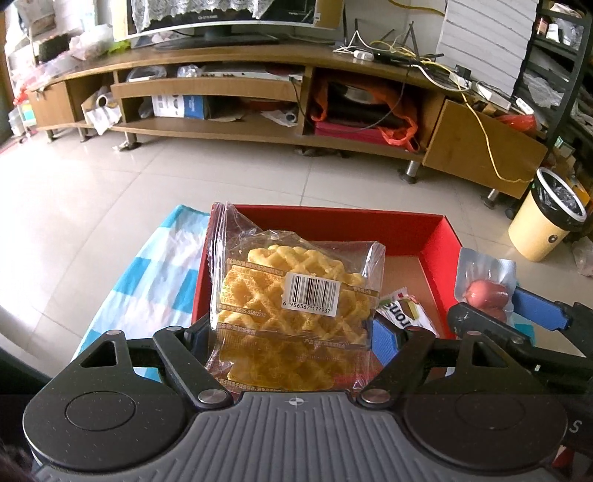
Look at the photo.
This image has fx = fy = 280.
The surface at (510, 119) vs the surface at (367, 22): is the first one nearer the camera?
=> yes
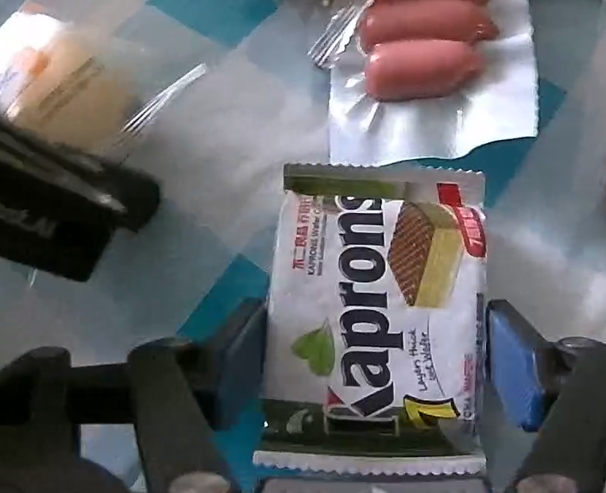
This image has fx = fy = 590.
The surface at (333, 193) vs the surface at (193, 246): is the first one nearer the camera?
=> yes
